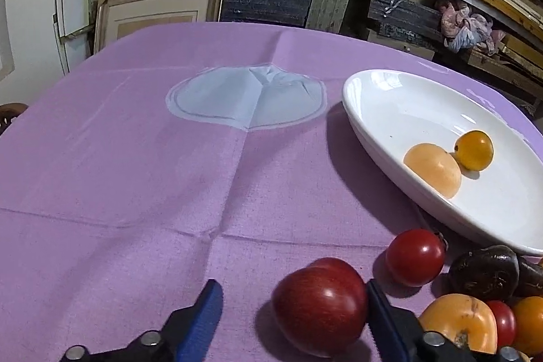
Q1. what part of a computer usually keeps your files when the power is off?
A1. the storage drive

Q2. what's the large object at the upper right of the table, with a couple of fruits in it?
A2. a white oval dish

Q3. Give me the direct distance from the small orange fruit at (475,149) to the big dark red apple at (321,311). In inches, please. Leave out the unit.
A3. 8.0

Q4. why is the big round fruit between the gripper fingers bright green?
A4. it's not green, it's dark red.

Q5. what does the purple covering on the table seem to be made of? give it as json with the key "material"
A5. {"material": "fabric"}

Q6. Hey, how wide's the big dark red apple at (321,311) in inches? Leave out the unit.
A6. 1.5

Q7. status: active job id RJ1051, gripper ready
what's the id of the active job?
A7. RJ1051

